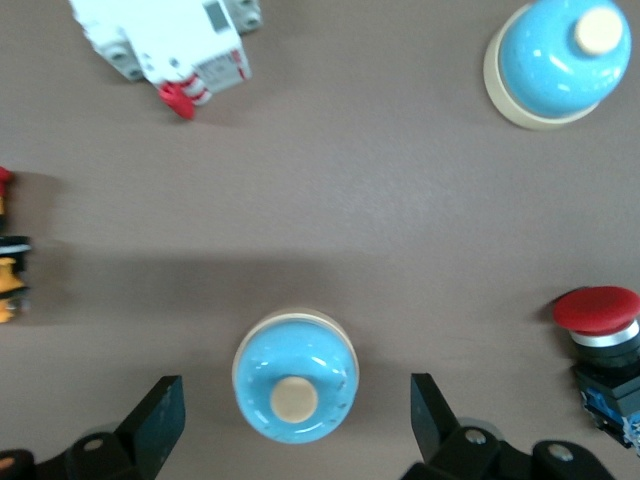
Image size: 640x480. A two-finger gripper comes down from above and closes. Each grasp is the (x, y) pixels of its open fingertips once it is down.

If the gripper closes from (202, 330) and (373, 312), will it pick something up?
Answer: No

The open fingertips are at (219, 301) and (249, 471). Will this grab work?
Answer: No

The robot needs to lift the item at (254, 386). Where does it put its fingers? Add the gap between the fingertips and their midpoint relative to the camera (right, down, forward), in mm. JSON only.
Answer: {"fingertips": [[216, 365], [374, 373]], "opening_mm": 80, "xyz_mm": [-14, 65, 196]}

